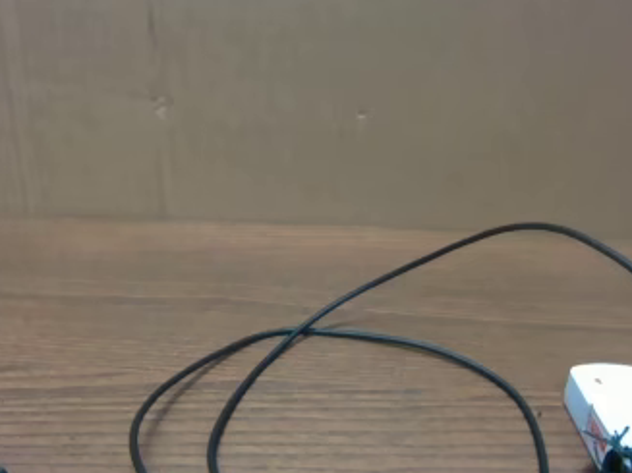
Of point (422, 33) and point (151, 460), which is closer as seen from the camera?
point (151, 460)

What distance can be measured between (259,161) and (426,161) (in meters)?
0.162

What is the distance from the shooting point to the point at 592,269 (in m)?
0.570

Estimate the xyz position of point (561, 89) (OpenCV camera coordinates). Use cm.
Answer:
(22.4, -13.4, 58.4)

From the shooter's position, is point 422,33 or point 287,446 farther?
point 422,33

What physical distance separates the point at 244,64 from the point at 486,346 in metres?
0.331

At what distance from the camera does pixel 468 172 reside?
0.617m

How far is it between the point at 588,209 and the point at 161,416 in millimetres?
462

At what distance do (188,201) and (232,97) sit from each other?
11.7cm

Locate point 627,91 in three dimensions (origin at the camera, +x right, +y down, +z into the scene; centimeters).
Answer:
(28.3, -13.2, 58.2)

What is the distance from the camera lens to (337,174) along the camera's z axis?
622 mm

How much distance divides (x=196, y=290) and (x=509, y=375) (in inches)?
9.80

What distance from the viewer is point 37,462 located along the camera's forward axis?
1.100 ft

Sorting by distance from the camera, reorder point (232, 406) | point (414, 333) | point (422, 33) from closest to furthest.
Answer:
point (232, 406) → point (414, 333) → point (422, 33)

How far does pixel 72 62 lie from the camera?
587 mm

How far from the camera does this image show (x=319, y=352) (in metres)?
0.440

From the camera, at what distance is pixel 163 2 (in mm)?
564

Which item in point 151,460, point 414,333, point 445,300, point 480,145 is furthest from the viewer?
point 480,145

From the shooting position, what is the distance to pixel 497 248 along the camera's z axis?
1.974 ft

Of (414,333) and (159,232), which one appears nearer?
(414,333)

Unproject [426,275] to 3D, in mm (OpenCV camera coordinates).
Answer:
(95, 34, 549)

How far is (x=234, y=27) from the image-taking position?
22.46 inches

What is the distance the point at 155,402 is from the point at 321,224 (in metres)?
0.301
